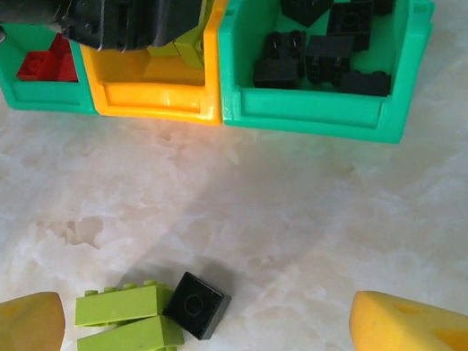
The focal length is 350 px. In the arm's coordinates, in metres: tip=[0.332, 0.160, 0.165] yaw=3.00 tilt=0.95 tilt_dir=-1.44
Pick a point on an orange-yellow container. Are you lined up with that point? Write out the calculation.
Orange-yellow container: at (132, 83)
Spot straight below the gripper: (291, 330)
Error right in the image ≈ -0.100 m
Error up in the image ≈ 0.187 m
Image right, in the arm's axes = (cos(yaw), sin(yaw)) = (cos(3.00), sin(3.00)) = (-0.990, 0.141)
Image up, in the arm's axes = (-sin(yaw), cos(yaw)) = (-0.141, -0.990)
Move = error right × image right + error up × image up = -0.100 × (-0.990, 0.141) + 0.187 × (-0.141, -0.990) = (0.073, -0.199) m
New position = tip + move = (0.332, 0.160) + (0.073, -0.199) = (0.405, -0.039) m
Distance to move = √(0.073² + (-0.199)²) = 0.212 m
Lined up (within 0.02 m)? 0.212 ≥ 0.02, so no
